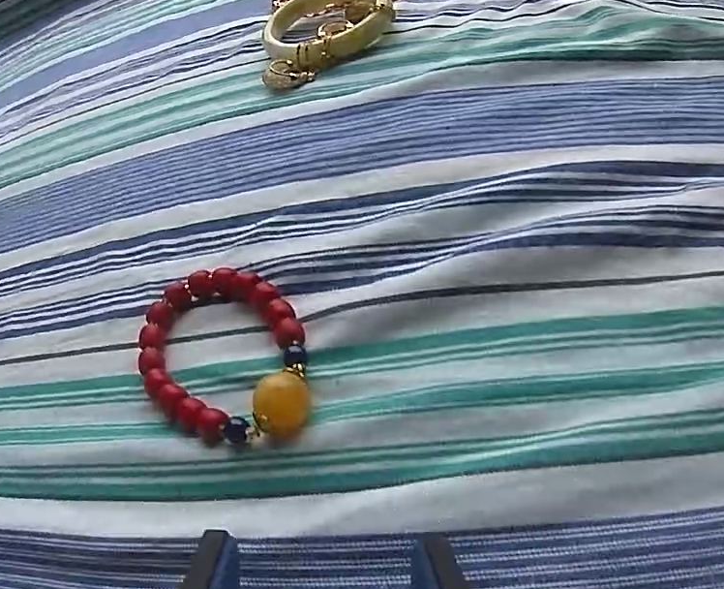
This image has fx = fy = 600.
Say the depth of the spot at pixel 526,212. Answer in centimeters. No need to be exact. The spot at pixel 526,212 sits about 22 cm away.
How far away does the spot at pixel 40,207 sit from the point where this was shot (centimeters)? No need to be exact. I'd say 31 cm.
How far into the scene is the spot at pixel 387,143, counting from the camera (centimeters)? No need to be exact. It's roughly 26 cm from the lens.
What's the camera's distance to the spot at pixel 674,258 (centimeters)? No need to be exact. It's roughly 19 cm from the lens.
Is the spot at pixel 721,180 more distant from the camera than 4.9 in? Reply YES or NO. YES.
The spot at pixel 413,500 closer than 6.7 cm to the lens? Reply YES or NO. NO.
